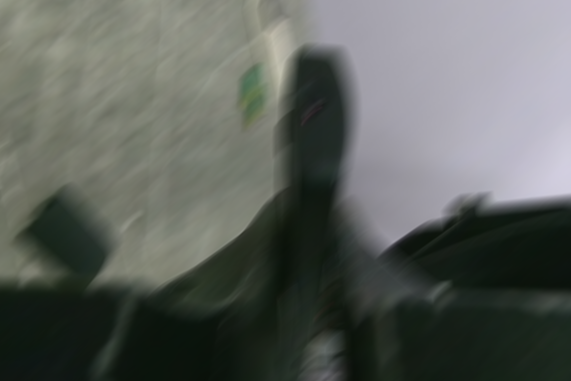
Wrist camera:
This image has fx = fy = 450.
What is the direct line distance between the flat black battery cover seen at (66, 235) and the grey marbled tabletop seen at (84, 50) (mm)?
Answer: about 132 mm
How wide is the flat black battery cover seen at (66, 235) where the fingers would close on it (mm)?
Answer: about 36 mm
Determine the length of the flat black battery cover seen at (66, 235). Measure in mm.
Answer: about 58 mm
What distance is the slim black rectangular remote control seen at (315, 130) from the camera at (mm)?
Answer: about 89 mm
